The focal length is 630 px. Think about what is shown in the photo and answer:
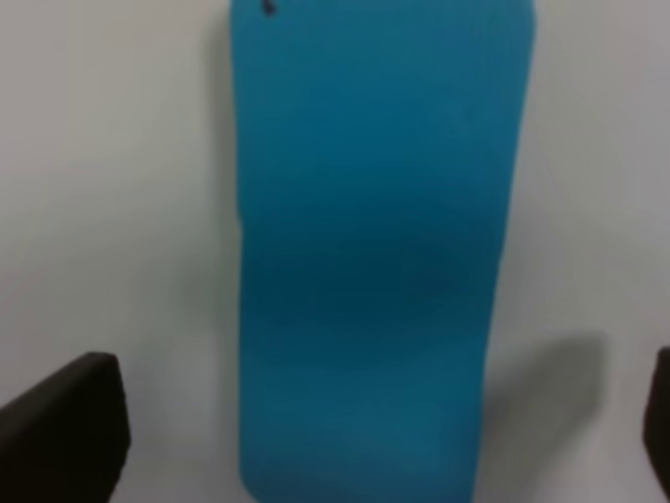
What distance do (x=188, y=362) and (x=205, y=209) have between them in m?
0.04

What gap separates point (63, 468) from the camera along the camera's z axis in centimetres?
10.3

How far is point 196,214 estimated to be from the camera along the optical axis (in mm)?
154

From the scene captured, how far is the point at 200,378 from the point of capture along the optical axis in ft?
0.54

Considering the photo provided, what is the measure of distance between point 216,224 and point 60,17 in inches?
2.27

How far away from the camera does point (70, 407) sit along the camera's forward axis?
104 mm

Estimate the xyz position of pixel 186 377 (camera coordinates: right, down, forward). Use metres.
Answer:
(-0.040, 0.032, 0.166)

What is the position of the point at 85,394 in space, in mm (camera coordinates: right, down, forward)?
(-43, 24, 109)

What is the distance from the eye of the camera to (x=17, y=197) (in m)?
0.16

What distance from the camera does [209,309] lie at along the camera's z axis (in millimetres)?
160

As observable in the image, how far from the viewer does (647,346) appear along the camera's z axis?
0.500ft

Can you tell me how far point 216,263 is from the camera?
0.16 metres

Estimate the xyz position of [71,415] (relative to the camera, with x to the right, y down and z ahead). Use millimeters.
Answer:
(-44, 26, 105)

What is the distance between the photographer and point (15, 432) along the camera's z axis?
9.3 centimetres
